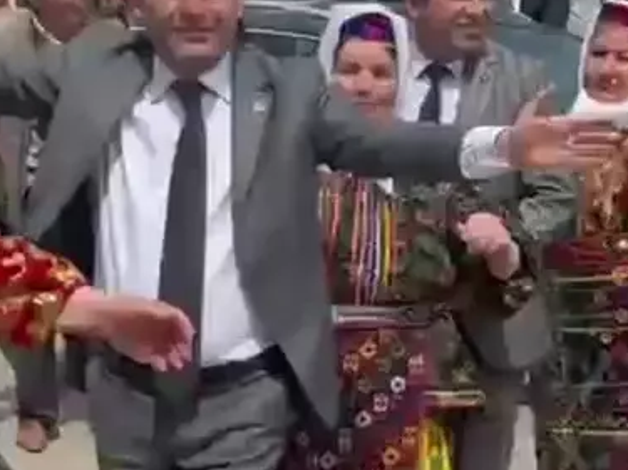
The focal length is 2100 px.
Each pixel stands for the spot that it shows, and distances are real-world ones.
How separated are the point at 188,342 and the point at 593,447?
1.80 meters

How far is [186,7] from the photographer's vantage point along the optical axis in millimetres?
4134

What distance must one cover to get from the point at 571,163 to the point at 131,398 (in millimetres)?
1020

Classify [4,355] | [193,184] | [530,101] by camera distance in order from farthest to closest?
[4,355], [530,101], [193,184]

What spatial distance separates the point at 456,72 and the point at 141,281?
3.88 ft

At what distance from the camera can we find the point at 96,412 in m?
4.28

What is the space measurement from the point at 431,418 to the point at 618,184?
79 cm

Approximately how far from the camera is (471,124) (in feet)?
15.8

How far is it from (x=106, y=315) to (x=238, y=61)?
774 mm

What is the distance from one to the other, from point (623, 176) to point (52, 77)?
4.99 feet

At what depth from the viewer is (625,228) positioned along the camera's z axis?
5207 mm

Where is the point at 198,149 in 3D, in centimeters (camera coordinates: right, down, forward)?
(-23, -17, 419)

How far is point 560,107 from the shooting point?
17.0ft

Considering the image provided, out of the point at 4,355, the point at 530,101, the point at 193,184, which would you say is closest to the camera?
the point at 193,184

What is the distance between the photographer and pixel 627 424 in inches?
208

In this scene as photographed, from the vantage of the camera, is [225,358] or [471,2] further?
[471,2]

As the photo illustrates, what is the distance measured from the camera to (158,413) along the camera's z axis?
4.23 m

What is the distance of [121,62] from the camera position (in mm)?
4259

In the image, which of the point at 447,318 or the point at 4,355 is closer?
the point at 447,318

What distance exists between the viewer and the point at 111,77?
424 cm

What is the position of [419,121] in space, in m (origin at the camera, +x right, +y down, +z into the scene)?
(0.24, -0.26, 4.87)

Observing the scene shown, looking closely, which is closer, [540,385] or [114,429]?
[114,429]

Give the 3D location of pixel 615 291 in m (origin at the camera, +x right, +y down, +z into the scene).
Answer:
(0.76, 0.14, 5.29)
